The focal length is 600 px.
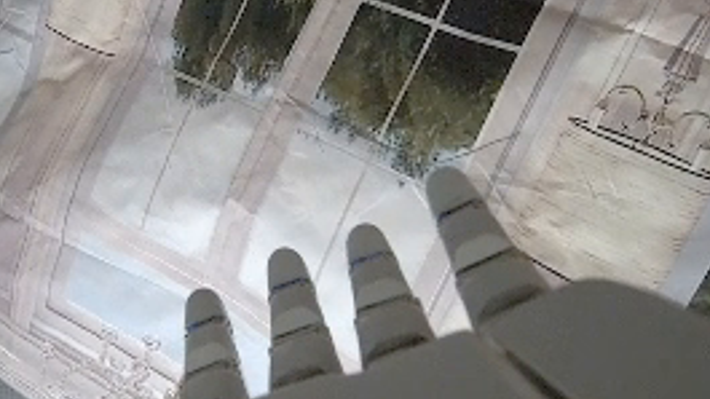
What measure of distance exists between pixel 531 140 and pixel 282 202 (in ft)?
0.712

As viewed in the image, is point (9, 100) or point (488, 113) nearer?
point (488, 113)

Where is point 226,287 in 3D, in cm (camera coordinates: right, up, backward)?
(-13.4, -8.4, -59.7)

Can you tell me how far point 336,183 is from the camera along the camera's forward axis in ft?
1.844

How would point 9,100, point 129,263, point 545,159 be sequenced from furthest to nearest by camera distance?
point 9,100 → point 129,263 → point 545,159

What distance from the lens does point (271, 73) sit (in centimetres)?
59.4

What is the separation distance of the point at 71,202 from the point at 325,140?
0.303 m

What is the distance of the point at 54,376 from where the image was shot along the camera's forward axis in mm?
675

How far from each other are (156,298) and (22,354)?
0.226 meters

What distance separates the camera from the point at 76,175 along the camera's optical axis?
2.067 feet

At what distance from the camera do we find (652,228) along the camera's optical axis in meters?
0.536

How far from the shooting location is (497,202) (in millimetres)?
543

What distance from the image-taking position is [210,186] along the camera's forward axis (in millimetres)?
585

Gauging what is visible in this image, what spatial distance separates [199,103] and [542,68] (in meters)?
0.315

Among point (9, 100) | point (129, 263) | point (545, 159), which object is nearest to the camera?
point (545, 159)

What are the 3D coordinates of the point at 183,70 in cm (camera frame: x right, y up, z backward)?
(-18.6, 12.7, -62.2)

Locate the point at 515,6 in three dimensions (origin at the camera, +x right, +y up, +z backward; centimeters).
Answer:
(12.8, 15.0, -56.4)

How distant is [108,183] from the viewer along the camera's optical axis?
616mm

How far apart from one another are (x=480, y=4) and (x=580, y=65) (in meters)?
0.095

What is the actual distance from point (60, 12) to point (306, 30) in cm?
32.4

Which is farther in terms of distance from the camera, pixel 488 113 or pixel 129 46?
pixel 129 46

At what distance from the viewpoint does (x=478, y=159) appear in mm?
549

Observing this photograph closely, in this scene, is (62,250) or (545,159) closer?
(545,159)
